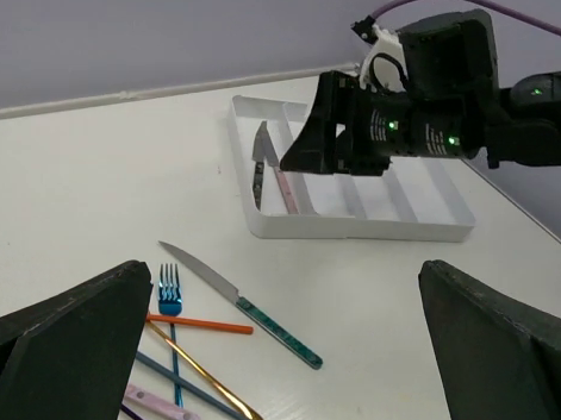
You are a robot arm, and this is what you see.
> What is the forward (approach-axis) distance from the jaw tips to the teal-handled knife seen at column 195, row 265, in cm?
Roughly 21.1 cm.
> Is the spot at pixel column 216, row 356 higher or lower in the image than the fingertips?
In the image, the spot at pixel column 216, row 356 appears lower than the fingertips.
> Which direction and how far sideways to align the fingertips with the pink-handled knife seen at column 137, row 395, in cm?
14.0 cm left, more or less.
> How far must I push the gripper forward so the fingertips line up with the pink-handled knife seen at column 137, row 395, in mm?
Around 56 mm to go.
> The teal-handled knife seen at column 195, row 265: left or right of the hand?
Looks like left.
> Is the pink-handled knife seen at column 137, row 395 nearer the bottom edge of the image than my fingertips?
Yes.
